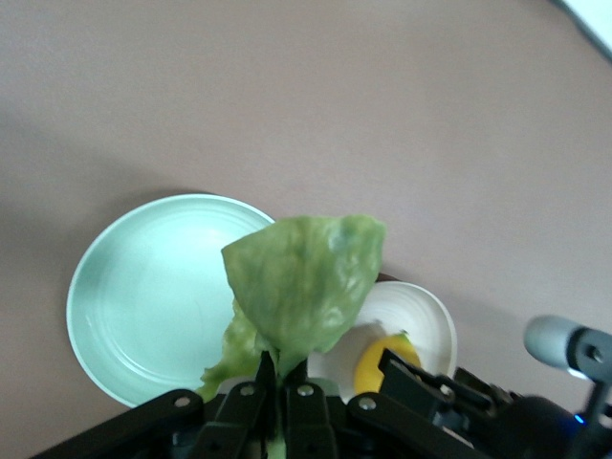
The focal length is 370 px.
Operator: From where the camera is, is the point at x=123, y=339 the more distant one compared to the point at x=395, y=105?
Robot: no
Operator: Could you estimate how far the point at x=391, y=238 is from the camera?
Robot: 37.5 centimetres
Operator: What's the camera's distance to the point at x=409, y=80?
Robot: 35.3 centimetres
